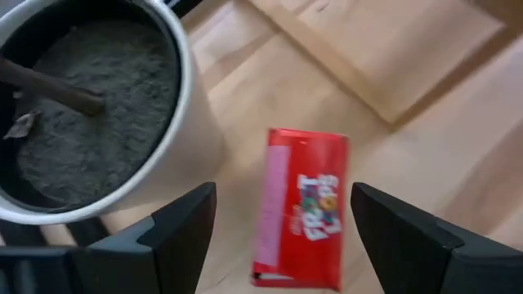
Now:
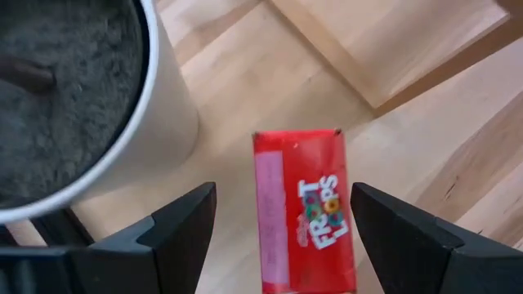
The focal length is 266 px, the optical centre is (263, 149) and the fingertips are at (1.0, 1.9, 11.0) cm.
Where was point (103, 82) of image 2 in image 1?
[143, 103]
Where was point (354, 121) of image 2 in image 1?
[371, 136]
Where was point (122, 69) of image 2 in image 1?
[159, 93]
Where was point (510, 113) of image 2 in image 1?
out of view
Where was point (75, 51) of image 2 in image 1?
[121, 80]
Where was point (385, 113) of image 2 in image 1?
[401, 128]
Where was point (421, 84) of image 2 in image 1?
[433, 96]
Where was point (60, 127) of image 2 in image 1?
[106, 144]
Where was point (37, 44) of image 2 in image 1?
[91, 76]
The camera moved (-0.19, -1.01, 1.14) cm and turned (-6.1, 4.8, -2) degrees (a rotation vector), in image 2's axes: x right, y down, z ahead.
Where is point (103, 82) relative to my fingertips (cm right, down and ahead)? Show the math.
Same point in image 1: (143, 103)
Lens distortion: small
Without the rotation = (143, 103) rotated by (6.1, -4.8, 2) degrees = (114, 66)
Parallax in y = 66 - 82 = -16 px
Pixels from centre = 66 - 149 = -83 px
Depth = (focal length * move down - pixels from centre * move ahead) / parallax = (266 * (-1.01) - (-83) * 1.14) / (-16) = (-268.66 - (-94.62)) / (-16) = -174.04 / (-16) = 10.9 cm
Right of the camera = (x - centre x) * depth / focal length = (103 - 263) * 10.9 / 266 = -6.6 cm
Down from the camera = (y - centre y) * depth / focal length = (82 - 149) * 10.9 / 266 = -2.7 cm
From the fingertips = (right, down, depth) - fingertips = (-6.6, -2.7, 10.9) - (1.0, 1.9, 11.0) = (-7.6, -4.6, -0.1) cm
Would the fingertips close on that exact spot? no
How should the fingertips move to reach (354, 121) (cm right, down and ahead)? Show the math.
Same point in image 1: (371, 136)
Lens distortion: small
Without the rotation = (371, 136) rotated by (6.1, -4.8, 2) degrees = (348, 112)
Parallax in y = 112 - 121 = -9 px, too small to triangulate
Depth: about 23.6 cm
Right of the camera = (x - centre x) * depth / focal length = (354 - 263) * 23.6 / 266 = 8.1 cm
Down from the camera = (y - centre y) * depth / focal length = (121 - 149) * 23.6 / 266 = -2.5 cm
From the fingertips = (right, down, depth) - fingertips = (8.1, -2.5, 23.6) - (1.0, 1.9, 11.0) = (7.1, -4.4, 12.6) cm
Would the fingertips close on that exact spot? no
